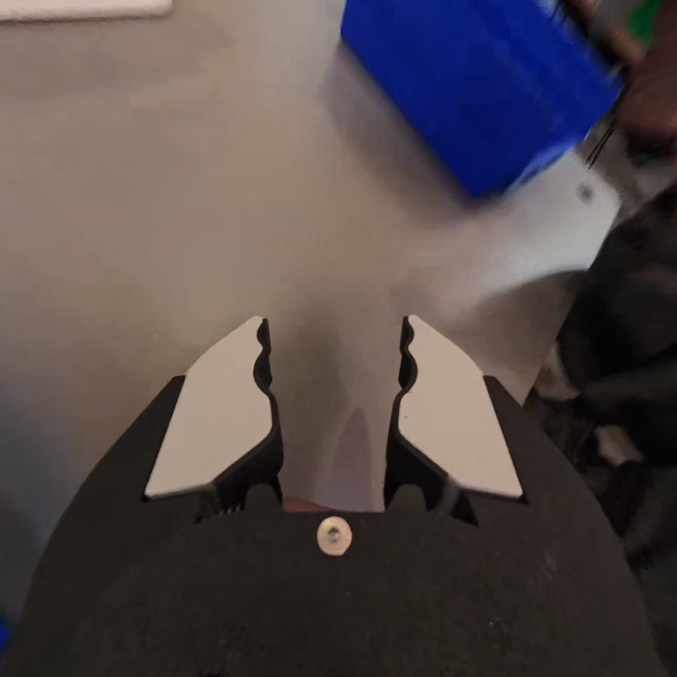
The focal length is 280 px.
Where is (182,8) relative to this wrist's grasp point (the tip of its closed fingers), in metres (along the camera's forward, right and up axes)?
(0.124, -0.146, 0.301)

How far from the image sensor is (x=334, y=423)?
0.634 feet

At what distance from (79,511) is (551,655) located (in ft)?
0.268

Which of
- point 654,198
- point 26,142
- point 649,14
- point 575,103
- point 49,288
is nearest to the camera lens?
point 49,288

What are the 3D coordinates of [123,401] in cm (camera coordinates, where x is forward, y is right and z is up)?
(15.6, -11.8, -3.4)

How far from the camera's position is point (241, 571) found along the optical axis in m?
0.045

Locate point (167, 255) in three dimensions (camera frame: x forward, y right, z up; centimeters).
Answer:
(19.0, -11.4, 5.5)

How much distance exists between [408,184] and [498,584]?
335 mm

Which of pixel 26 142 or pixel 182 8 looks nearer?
pixel 26 142

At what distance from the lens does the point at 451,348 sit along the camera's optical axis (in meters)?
0.102

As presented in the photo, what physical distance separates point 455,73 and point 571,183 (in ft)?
0.997

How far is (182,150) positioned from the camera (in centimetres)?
22.0

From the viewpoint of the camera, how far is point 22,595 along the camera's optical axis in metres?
0.122

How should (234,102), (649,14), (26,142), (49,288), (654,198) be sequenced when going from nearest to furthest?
(49,288), (26,142), (234,102), (654,198), (649,14)

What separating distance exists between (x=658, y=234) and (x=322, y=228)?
31.4cm

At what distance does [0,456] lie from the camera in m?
0.133

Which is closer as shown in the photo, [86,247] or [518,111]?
[86,247]

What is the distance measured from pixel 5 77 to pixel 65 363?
0.669 feet

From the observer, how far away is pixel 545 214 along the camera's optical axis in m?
0.388

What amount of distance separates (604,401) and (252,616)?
1.445 ft

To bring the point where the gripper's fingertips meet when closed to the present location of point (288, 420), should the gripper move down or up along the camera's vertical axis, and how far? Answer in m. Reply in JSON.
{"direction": "down", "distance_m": 0.063}

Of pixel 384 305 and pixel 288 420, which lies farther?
pixel 384 305

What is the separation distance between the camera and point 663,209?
26.4 centimetres

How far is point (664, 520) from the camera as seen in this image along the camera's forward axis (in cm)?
23.1

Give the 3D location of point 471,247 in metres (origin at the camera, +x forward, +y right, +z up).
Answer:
(0.308, 0.144, 0.098)

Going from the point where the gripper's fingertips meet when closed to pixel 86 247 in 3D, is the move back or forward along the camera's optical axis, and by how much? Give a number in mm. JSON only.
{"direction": "forward", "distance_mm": 31}

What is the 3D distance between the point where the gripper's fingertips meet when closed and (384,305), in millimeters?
107
